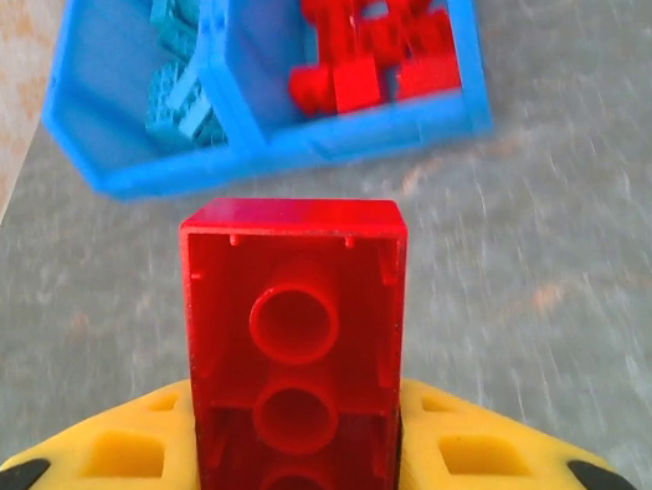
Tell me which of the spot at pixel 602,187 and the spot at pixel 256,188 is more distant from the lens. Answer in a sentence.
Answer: The spot at pixel 256,188 is further away.
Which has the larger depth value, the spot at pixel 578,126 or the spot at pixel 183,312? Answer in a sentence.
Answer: It's the spot at pixel 183,312.
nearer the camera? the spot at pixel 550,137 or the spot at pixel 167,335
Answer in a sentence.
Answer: It looks like the spot at pixel 550,137 is nearer.
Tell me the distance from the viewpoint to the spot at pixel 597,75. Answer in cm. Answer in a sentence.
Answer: I'd say 30.7cm.
